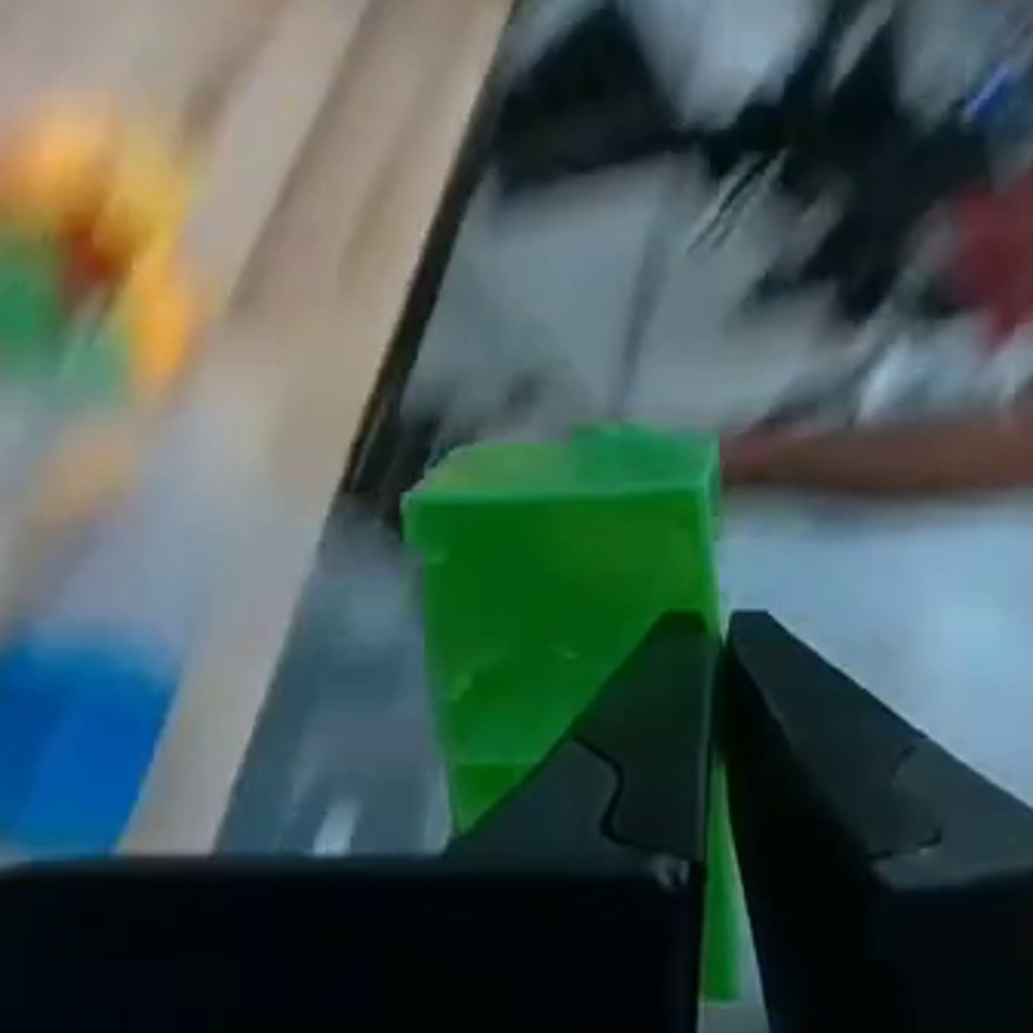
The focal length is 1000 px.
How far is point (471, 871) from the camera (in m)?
0.035
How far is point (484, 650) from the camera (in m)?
0.105
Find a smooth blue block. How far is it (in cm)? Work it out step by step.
Pixel: (72, 705)
Edge pixels: (19, 846), (92, 641)
Apparent size = sqrt((92 - 19)^2 + (846 - 641)^2) = 218 px
Physical size ≈ 7.3 cm
Depth = focal length * physical size / apparent size = 1000 * 7.3 / 218 = 33.5 cm
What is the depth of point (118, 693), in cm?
36.9
